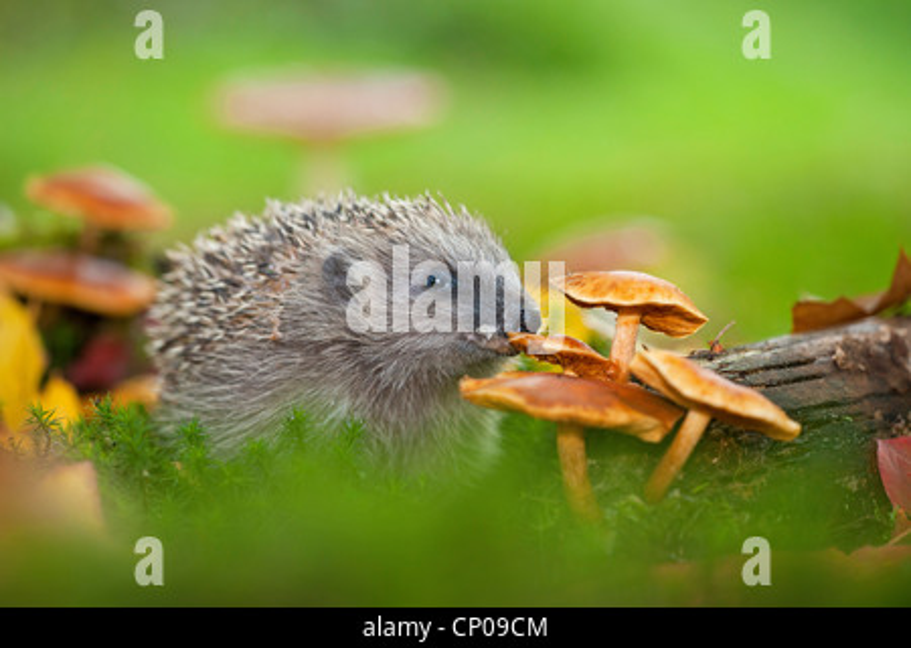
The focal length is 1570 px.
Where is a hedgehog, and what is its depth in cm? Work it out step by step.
Location: (339, 325)
Opposite edges: (148, 337), (537, 312)
Size in the image = √((537 − 148)² + (337 − 312)²) = 390 px
True size ≈ 17.0 cm
Depth = focal length × true size ÷ size in the image = 1570 × 17.0 ÷ 390 = 68.4 cm
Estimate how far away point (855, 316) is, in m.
0.68
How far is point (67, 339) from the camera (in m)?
0.92
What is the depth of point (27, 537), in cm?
44.7
